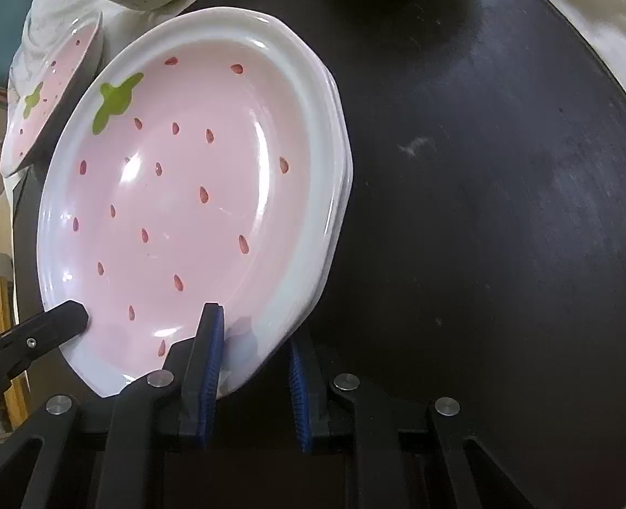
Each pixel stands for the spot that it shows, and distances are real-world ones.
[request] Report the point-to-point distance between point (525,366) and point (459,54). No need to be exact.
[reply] About 0.13 meters apart.
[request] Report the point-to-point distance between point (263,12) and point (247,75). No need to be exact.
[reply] About 0.08 meters apart.
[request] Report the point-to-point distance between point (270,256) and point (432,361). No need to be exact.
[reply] About 0.07 meters apart.
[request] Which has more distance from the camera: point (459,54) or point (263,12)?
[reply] I think point (263,12).
